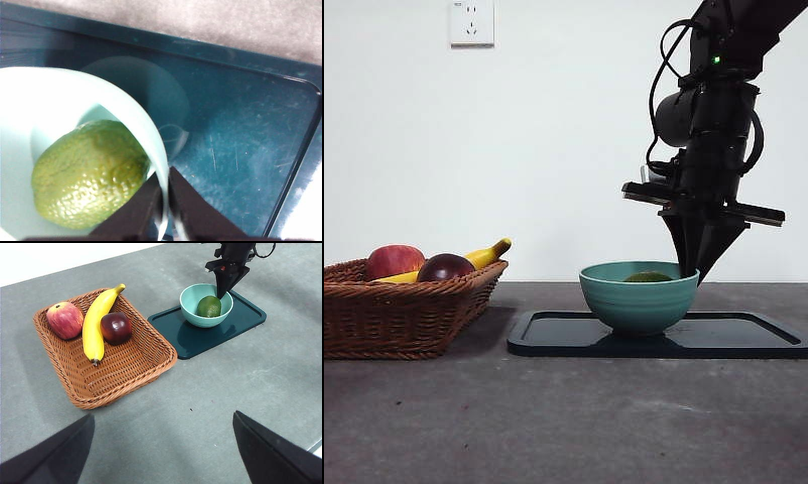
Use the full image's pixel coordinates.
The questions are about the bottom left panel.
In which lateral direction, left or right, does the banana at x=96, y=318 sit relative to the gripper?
Confirmed: left.
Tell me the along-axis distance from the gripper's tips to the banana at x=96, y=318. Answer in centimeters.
I'd say 38.7 cm.
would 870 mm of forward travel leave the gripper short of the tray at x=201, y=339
No
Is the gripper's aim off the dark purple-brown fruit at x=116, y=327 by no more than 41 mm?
No
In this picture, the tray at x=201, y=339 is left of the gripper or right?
right
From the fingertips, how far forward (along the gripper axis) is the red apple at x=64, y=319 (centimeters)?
About 36.0 cm.
